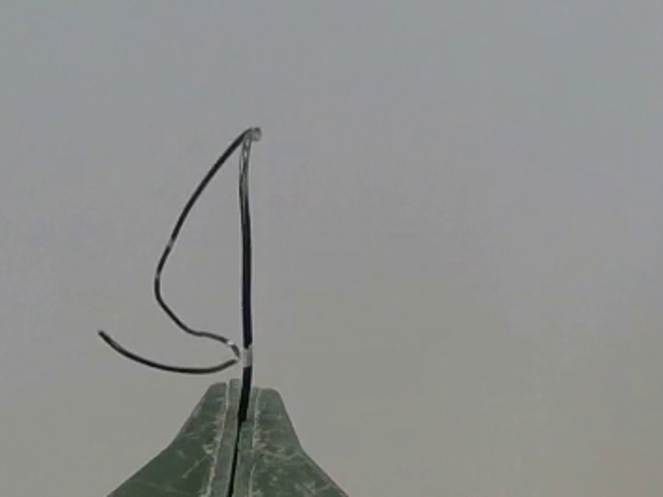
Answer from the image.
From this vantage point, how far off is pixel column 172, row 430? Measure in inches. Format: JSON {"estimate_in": 21.7}
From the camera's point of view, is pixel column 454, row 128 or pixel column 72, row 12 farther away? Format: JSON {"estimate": "pixel column 454, row 128"}
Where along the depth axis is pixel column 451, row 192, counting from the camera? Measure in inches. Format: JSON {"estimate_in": 23.8}
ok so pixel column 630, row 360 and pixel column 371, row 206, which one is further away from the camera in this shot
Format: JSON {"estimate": "pixel column 630, row 360"}
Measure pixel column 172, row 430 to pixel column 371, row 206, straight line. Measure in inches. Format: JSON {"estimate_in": 9.2}
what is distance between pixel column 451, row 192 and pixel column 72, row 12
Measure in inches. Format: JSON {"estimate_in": 12.2}
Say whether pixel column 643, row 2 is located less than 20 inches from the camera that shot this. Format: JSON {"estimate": false}
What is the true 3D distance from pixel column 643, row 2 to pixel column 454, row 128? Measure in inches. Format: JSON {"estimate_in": 7.5}
